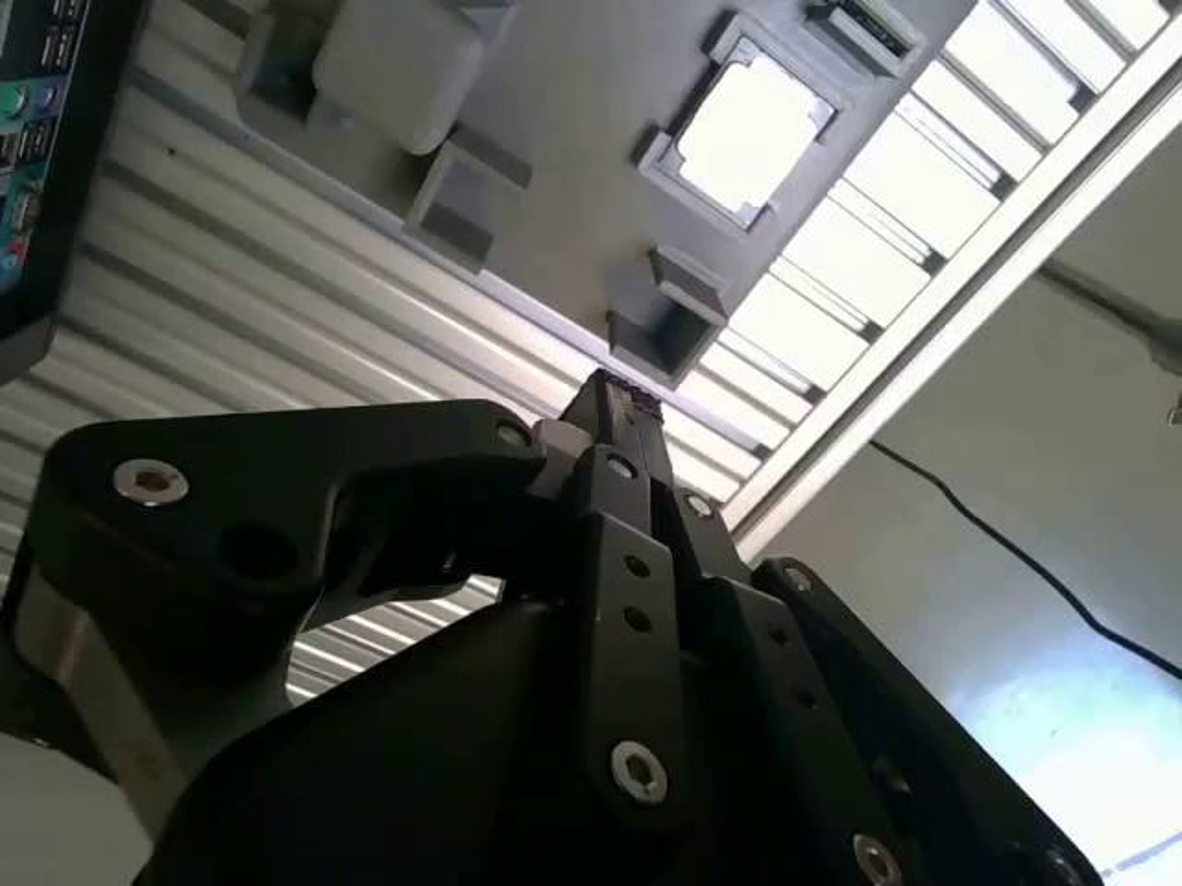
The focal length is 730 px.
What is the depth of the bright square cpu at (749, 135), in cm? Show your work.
True size ≈ 4.3 cm
Edge pixels: (704, 100), (791, 168)
Apparent size = √((791 - 704)² + (168 - 100)²) = 110 px
Depth = focal length × true size / apparent size = 730 × 4.3 / 110 = 28.5 cm
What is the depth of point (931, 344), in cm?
34.4
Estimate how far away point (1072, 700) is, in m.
1.81
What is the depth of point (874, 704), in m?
0.09
